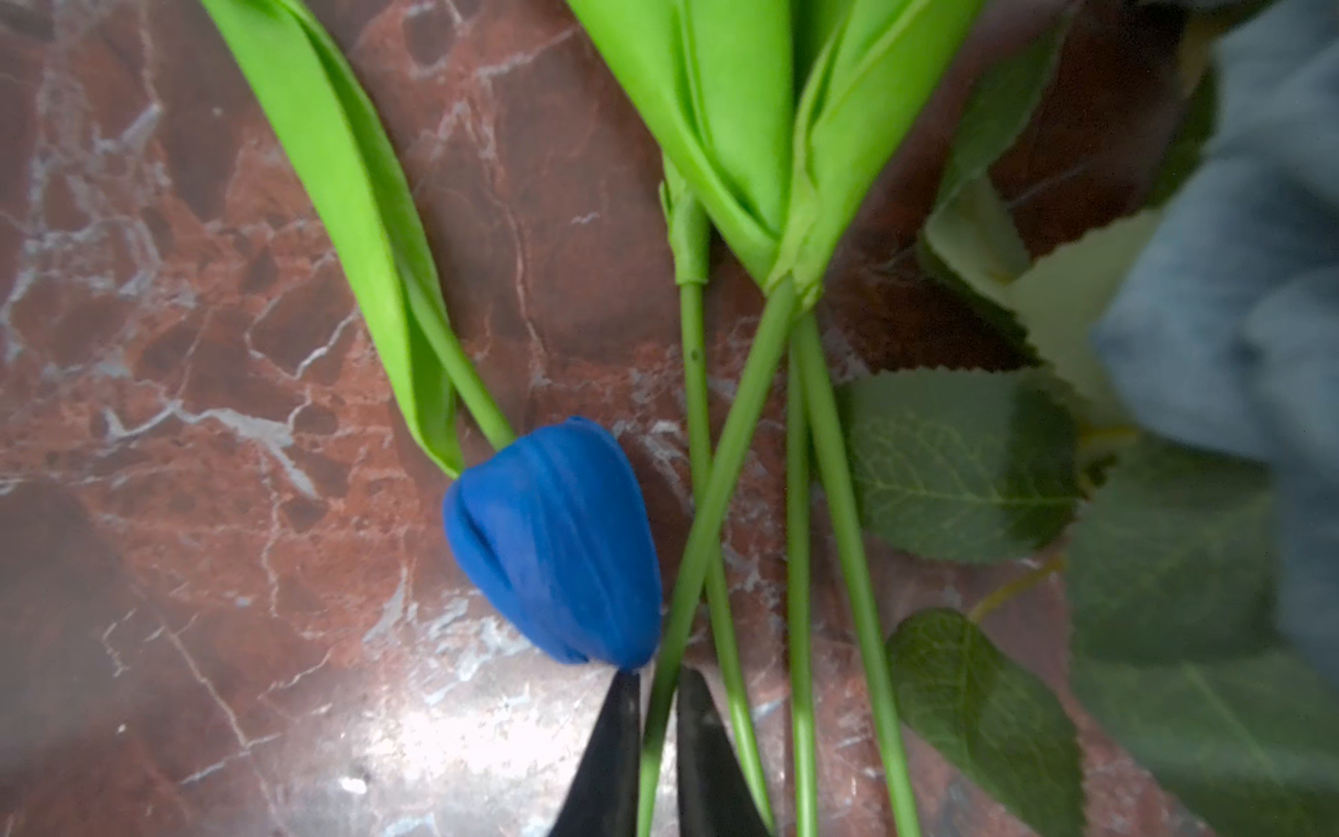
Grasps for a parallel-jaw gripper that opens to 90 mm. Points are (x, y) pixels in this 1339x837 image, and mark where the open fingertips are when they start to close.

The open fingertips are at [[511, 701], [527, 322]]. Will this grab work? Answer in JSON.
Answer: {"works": false, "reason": "blocked"}

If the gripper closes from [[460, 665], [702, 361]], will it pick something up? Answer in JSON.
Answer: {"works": true}

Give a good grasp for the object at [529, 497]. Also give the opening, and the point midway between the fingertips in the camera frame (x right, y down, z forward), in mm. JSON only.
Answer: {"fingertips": [[452, 575], [700, 488]], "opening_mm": 56, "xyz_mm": [-17, 22, 99]}

